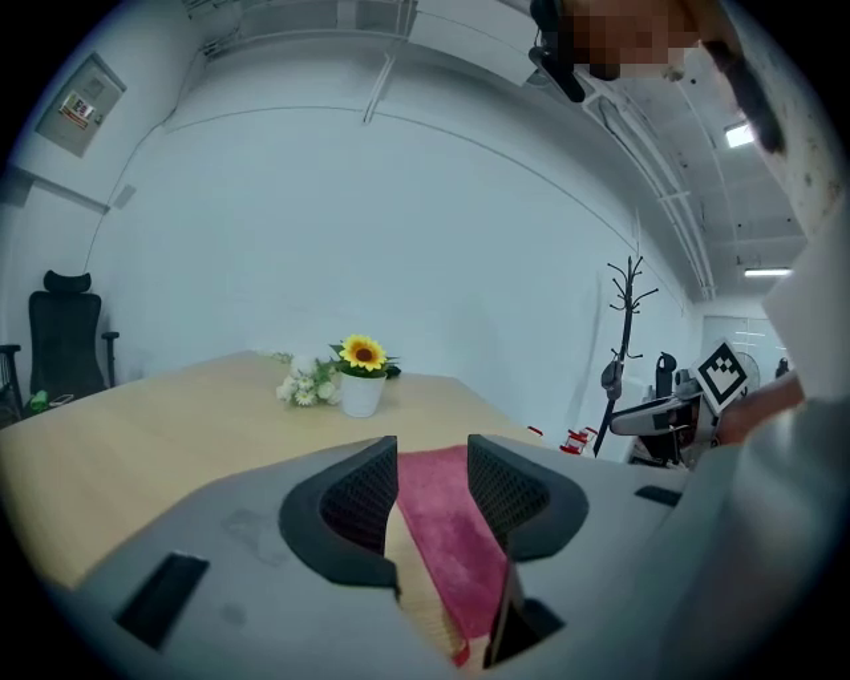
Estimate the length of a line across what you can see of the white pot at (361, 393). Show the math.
True size ~ 8.3 cm
Edges: (341, 395), (379, 397)
Size in the image = sqrt((379 - 341)**2 + (397 - 395)**2) = 38 px
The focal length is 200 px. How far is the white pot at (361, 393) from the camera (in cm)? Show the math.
Depth = focal length * true size / size in the image = 200 * 8.3 / 38 = 43.7 cm
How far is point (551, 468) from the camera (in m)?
0.064
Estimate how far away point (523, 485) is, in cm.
6.4
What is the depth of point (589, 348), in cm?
127.0
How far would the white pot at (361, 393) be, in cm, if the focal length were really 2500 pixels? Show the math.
Depth = focal length * true size / size in the image = 2500 * 8.3 / 38 = 546.1 cm
